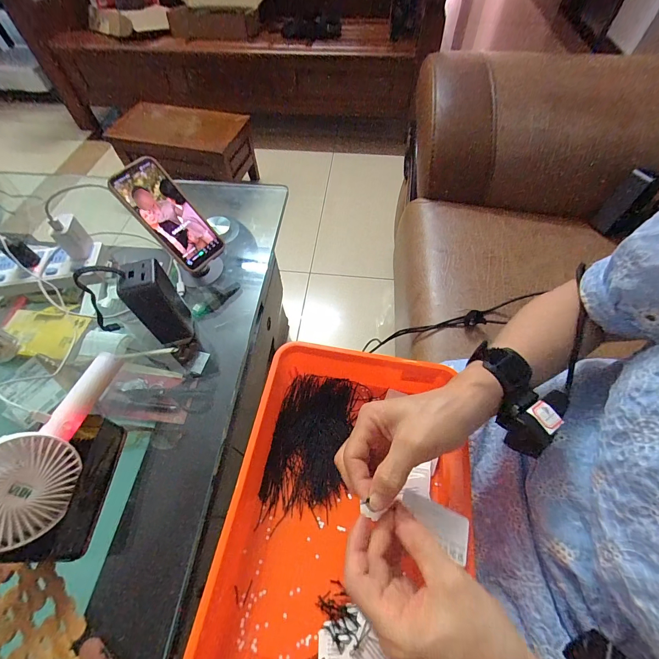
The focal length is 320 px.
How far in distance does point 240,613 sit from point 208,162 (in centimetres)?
164.1

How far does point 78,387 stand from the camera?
1.227 feet

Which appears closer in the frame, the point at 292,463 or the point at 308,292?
the point at 292,463

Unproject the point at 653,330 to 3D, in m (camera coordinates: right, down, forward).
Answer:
(0.264, 0.001, 0.264)

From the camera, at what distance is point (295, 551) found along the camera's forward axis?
0.32m

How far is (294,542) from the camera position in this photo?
1.073 ft

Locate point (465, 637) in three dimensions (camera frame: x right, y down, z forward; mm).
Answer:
(80, 182, 191)

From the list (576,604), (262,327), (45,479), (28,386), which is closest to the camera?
(576,604)

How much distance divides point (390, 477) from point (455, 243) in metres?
0.60

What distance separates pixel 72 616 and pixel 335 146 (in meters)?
1.88

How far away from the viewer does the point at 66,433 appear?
0.35m

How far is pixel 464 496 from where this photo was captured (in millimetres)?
349

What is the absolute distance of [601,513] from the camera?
0.25 metres

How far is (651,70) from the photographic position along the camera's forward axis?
0.76 meters

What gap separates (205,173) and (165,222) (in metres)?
1.24

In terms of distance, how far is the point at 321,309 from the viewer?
4.635 ft

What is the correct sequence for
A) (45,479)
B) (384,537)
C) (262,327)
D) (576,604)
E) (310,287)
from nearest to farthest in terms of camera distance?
(384,537) < (576,604) < (45,479) < (262,327) < (310,287)

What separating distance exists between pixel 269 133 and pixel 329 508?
6.110 feet

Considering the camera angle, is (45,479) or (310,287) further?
(310,287)

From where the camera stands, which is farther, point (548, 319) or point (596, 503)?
point (548, 319)

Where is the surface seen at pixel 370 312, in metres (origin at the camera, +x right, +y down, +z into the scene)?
(0.184, -0.075, 1.446)

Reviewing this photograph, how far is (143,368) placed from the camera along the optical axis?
26.28 inches

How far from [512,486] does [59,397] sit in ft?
2.31
